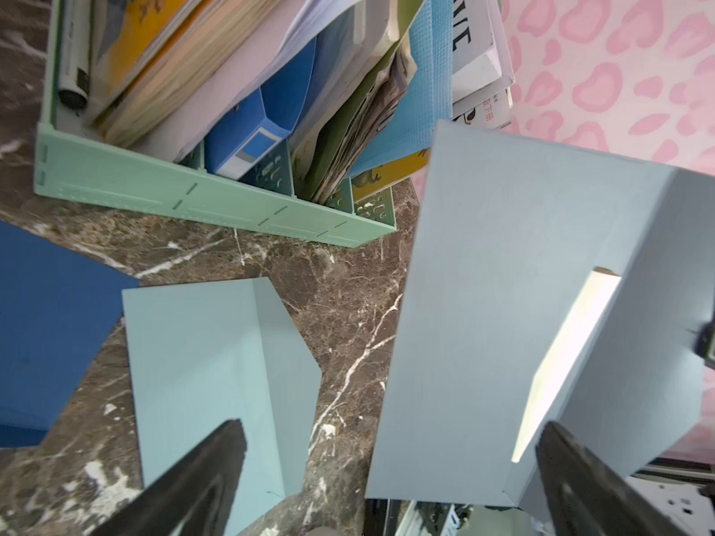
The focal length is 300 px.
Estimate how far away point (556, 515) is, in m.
0.088
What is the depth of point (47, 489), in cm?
19.9
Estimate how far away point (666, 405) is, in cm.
15.6
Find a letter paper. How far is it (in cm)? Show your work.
Location: (561, 358)
Edge pixels: (516, 438), (607, 274)
Apparent span = sqrt((607 - 516)^2 + (438 - 274)^2) = 188 px
True span ≈ 9.3 cm
Distance = focal length * true span / apparent span = 300 * 9.3 / 188 = 14.8 cm
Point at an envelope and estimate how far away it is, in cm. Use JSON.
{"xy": [496, 297], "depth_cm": 13.6}
